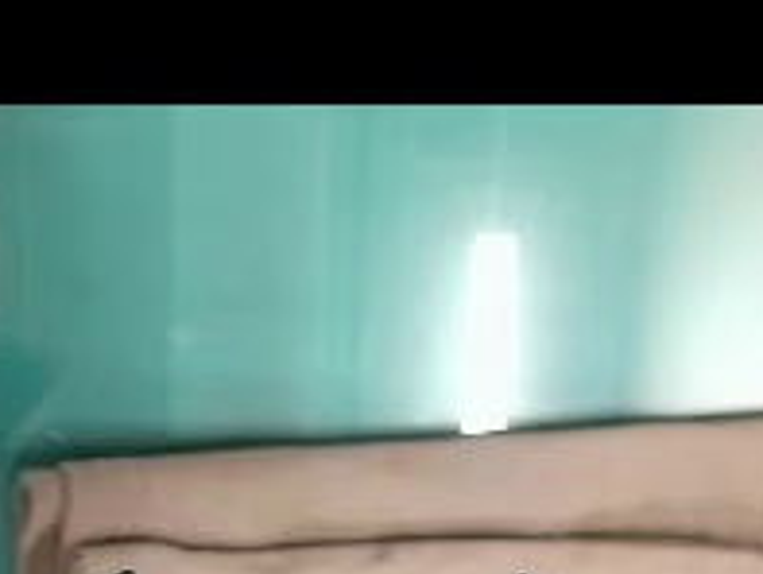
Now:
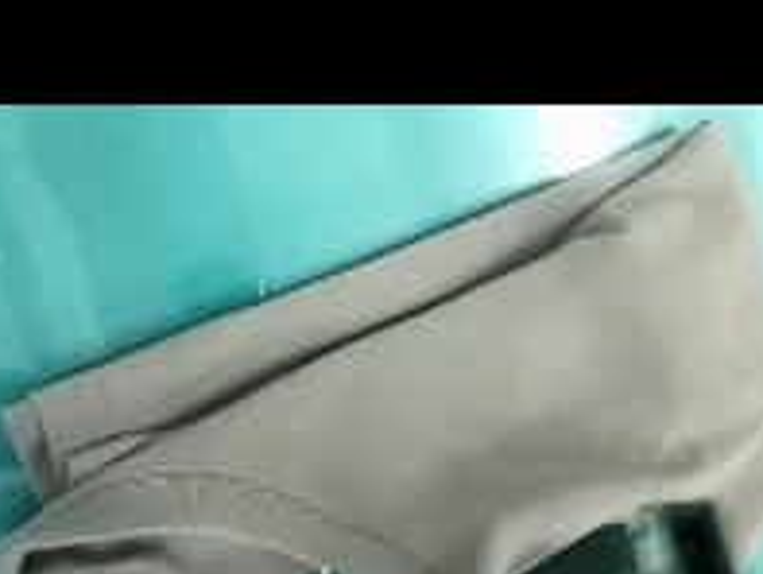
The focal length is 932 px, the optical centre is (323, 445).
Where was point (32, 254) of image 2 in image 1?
[198, 341]
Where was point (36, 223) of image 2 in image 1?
[213, 312]
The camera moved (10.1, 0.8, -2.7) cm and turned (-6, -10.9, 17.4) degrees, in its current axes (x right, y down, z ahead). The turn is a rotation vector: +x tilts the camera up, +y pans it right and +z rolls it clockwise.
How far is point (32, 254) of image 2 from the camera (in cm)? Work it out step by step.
Same point in image 1: (198, 341)
Lens distortion: small
With the camera's turn undone = (198, 341) rotated by (6, 10.9, -17.4) degrees = (333, 259)
Parallax in x = 333 - 32 = 301 px
Pixels from centre = 333 - 323 = 10 px
Depth = (focal length · move right - pixels from centre · move ahead) / parallax = (932 · 10.1 - 10 · (-2.7)) / 301 = (9413.2 - (-27)) / 301 = 9440.2 / 301 = 31.4 cm
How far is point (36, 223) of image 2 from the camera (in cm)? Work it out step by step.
Same point in image 1: (213, 312)
Lens distortion: small
With the camera's turn undone = (213, 312) rotated by (6, 10.9, -17.4) degrees = (338, 226)
Parallax in x = 338 - 36 = 302 px
Pixels from centre = 338 - 323 = 15 px
Depth = (focal length · move right - pixels from centre · move ahead) / parallax = (932 · 10.1 - 15 · (-2.7)) / 302 = (9413.2 - (-40.5)) / 302 = 9453.7 / 302 = 31.3 cm
